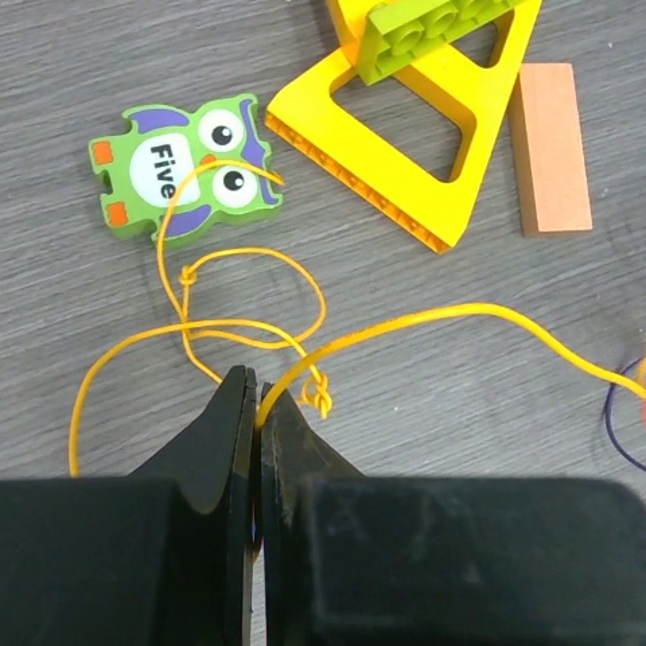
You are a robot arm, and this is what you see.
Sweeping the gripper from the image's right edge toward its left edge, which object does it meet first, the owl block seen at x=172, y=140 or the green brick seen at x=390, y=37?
the green brick
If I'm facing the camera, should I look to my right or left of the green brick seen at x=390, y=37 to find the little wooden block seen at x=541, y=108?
left
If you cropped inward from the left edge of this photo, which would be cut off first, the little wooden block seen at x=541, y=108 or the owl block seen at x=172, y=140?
the owl block
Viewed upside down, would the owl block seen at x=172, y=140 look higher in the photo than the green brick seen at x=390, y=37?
yes
